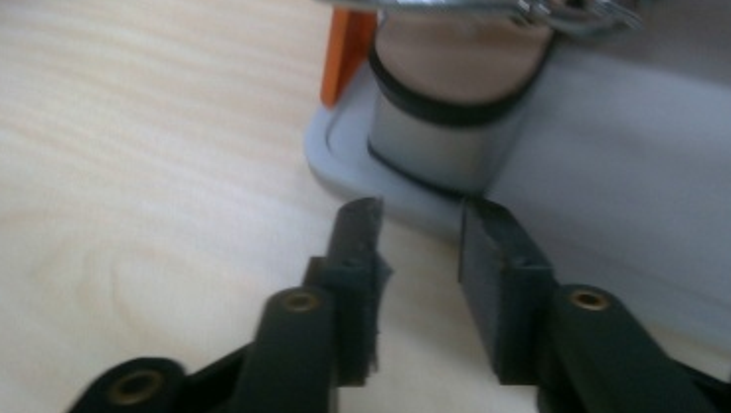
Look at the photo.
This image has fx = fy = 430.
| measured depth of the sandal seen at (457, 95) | 12 centimetres |
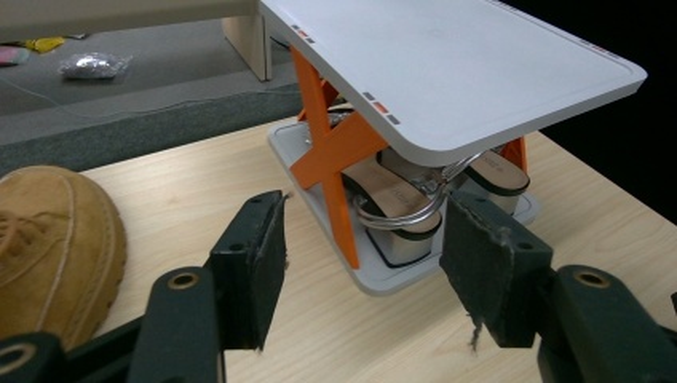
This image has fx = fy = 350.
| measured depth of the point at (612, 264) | 36 centimetres |
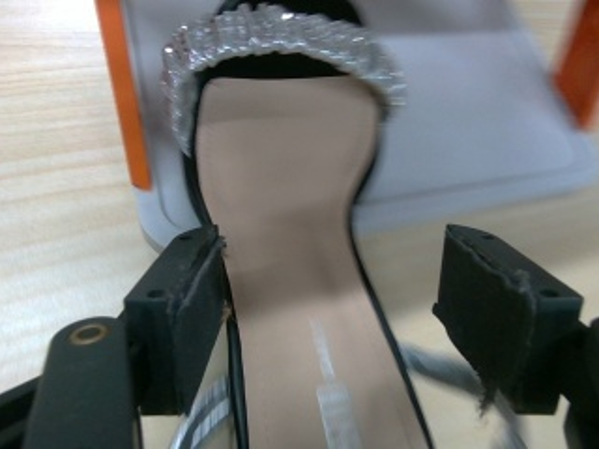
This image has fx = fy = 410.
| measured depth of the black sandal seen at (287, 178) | 15 centimetres |
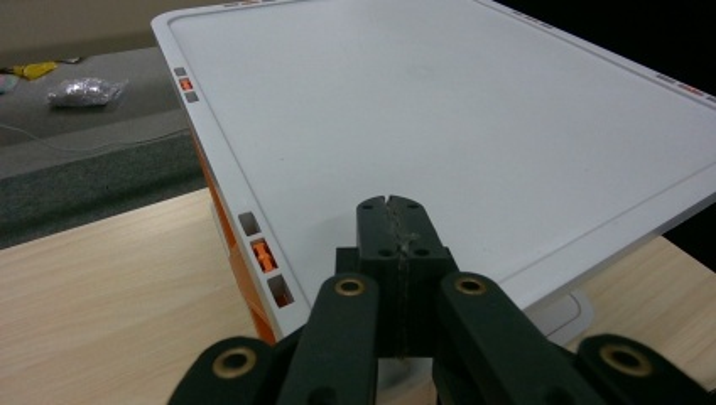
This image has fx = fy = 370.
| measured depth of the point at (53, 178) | 124 centimetres |
